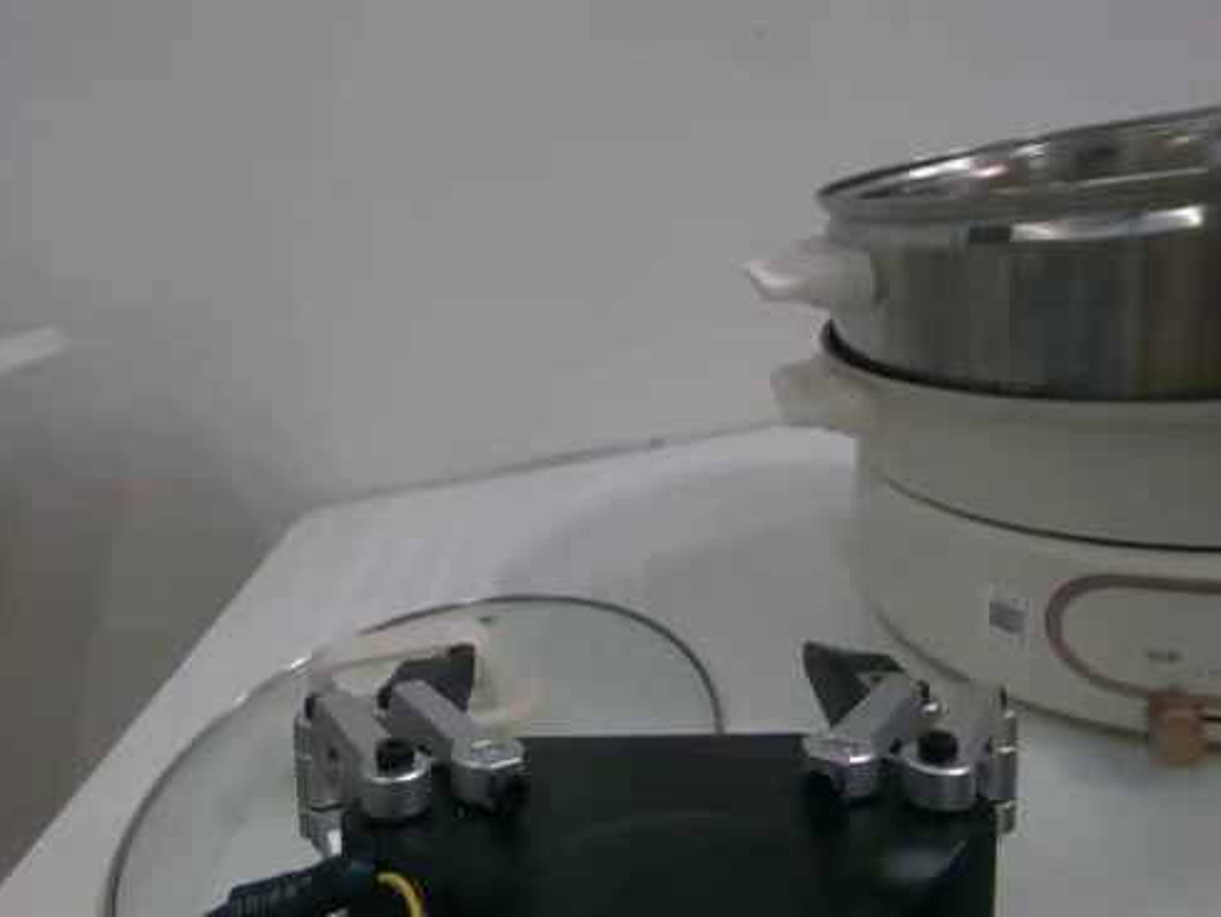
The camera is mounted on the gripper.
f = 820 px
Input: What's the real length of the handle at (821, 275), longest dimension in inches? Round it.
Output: 2 inches
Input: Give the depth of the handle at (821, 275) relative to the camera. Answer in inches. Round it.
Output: 14 inches
